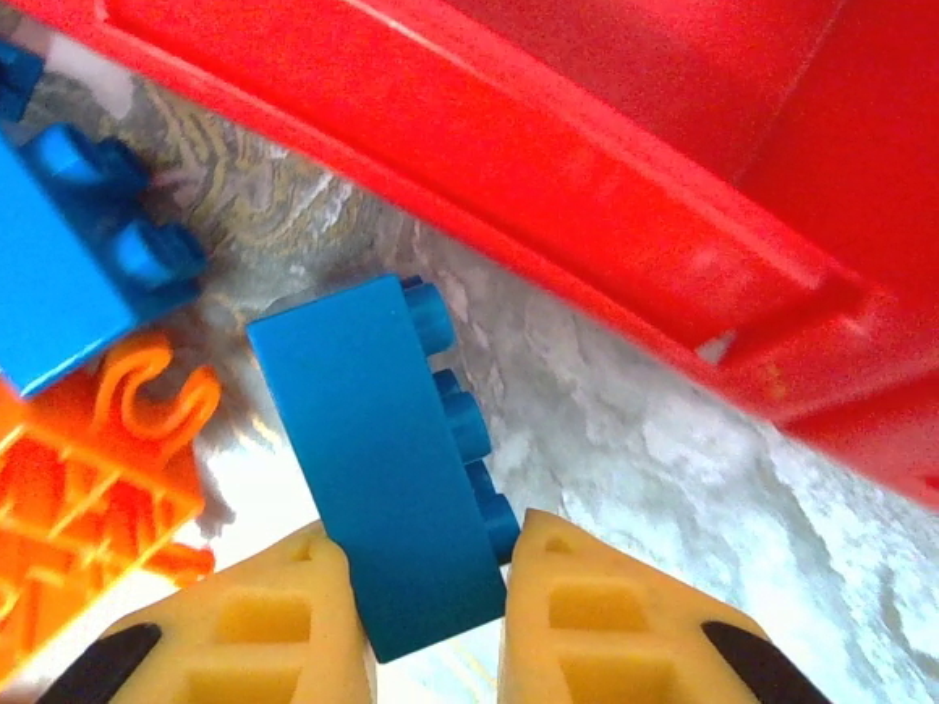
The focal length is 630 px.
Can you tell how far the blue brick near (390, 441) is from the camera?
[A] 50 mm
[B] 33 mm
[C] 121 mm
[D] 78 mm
D
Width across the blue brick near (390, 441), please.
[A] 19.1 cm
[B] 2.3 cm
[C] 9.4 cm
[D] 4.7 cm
B
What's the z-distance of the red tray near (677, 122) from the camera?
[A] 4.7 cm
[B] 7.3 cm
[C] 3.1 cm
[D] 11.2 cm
D
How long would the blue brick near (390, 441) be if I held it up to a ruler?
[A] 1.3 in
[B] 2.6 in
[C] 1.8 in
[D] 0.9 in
C
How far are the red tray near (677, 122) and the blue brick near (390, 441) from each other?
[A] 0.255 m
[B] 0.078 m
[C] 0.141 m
B
